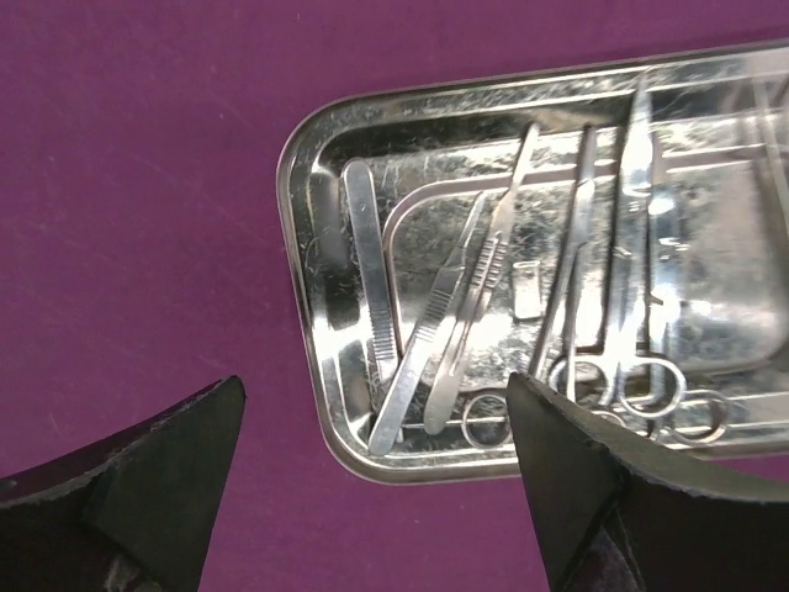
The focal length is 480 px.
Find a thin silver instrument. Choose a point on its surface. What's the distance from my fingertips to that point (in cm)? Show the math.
Where the fingertips would meet: at (375, 379), depth ≈ 14.8 cm
Thin silver instrument: at (432, 329), depth ≈ 20.7 cm
Forward = object depth - fingertip depth = 20.7 - 14.8 = 5.9 cm
Right of the fingertips ≈ 2.1 cm
Down from the fingertips ≈ -1.2 cm
Distance = √(forward² + right² + down²) = √(5.9² + 2.1² + (-1.2)²) = 6.4 cm
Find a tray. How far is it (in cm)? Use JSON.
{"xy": [437, 147], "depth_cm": 18.5}
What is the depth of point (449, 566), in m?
0.247
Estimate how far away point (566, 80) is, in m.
0.176
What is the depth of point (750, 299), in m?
0.197
